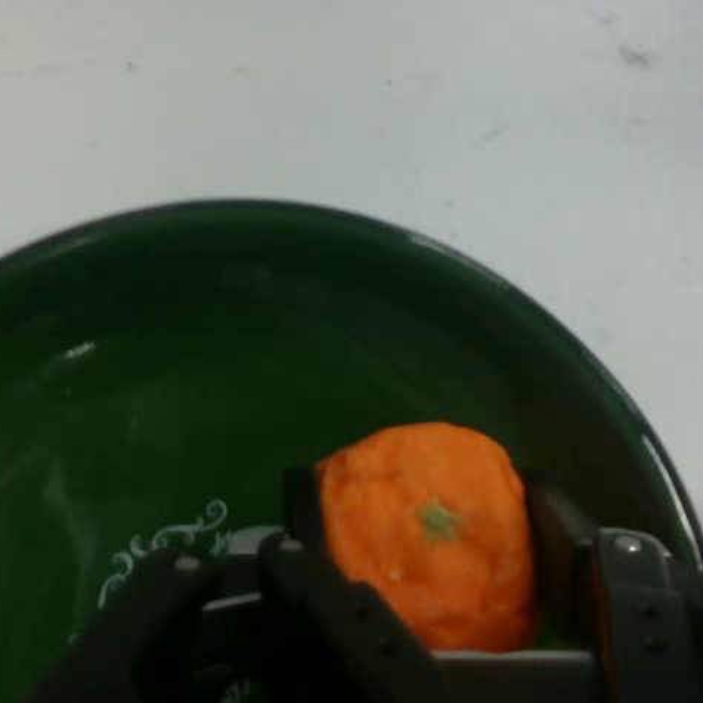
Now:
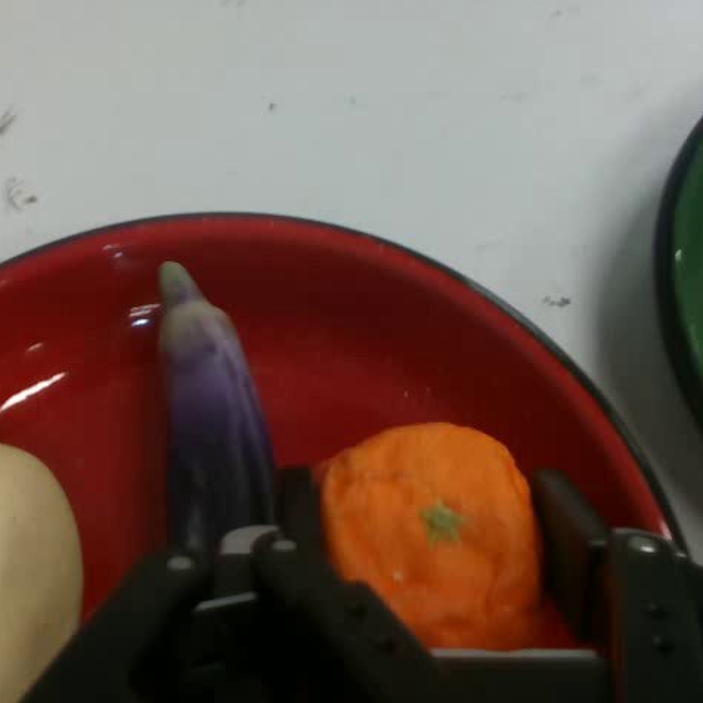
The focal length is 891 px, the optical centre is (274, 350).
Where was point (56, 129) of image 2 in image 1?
out of view
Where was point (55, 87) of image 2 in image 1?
out of view
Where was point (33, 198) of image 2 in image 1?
out of view
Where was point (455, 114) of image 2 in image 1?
out of view
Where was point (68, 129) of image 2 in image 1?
out of view
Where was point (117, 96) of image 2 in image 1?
out of view
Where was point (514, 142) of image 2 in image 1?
out of view
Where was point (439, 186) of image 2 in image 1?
out of view
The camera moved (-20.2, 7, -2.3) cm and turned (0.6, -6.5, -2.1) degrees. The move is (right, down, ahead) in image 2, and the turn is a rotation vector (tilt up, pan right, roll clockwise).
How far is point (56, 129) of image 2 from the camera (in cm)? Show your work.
Match in image 1: out of view, so can't triangulate
Depth ≈ 33.6 cm
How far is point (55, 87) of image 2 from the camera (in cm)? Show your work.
Match in image 1: out of view, so can't triangulate
Depth ≈ 34.7 cm
